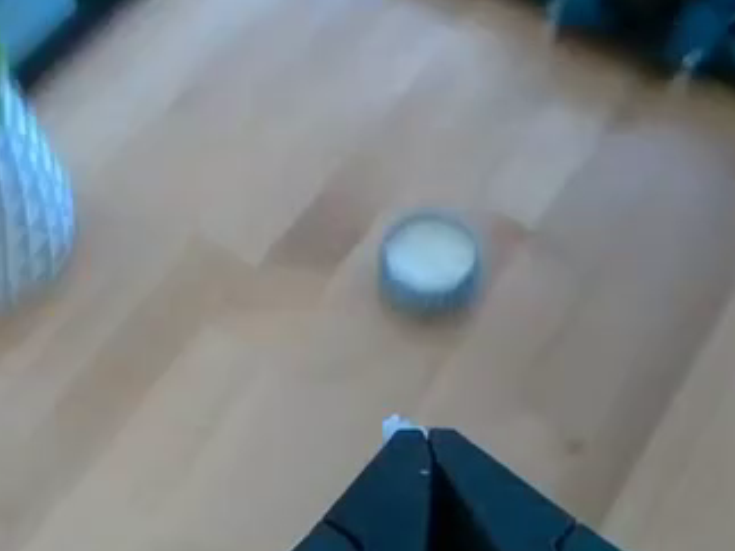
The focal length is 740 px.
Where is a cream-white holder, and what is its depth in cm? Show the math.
Location: (431, 258)
Opposite edges: (378, 265), (483, 265)
Size in the image = 483 - 378 = 105 px
True size ~ 6.4 cm
Depth = focal length * true size / size in the image = 740 * 6.4 / 105 = 45.1 cm
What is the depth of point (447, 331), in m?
0.46
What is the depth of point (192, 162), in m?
0.53
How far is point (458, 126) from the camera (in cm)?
53.7
